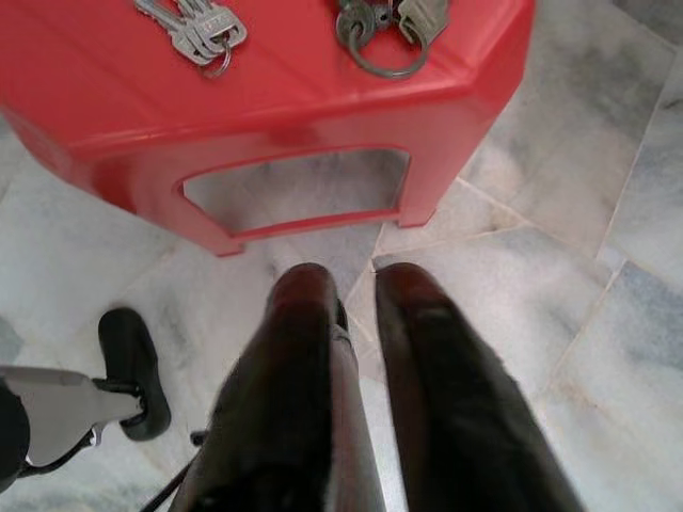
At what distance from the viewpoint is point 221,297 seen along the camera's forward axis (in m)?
0.632

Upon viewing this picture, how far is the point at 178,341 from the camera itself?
637mm

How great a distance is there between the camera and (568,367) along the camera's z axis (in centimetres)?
62.7

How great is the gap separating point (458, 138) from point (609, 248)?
0.494 metres

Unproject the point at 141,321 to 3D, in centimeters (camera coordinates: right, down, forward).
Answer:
(-29.0, 10.6, 62.9)

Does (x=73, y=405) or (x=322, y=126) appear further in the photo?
(x=73, y=405)

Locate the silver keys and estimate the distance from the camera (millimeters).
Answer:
(192, 27), 185 millimeters

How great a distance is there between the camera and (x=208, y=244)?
0.526 metres

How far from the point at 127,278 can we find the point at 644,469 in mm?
813

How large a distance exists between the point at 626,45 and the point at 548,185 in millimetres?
224

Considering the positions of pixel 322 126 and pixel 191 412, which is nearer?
pixel 322 126

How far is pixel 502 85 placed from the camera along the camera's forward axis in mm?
217

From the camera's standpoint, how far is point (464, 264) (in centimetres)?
62.4

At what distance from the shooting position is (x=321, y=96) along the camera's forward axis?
18.6 cm

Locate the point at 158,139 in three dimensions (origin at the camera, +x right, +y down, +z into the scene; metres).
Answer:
(-0.081, -0.049, 0.192)

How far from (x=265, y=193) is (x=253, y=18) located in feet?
1.457

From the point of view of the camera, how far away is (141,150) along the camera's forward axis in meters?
0.196

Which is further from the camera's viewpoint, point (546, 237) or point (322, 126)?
point (546, 237)
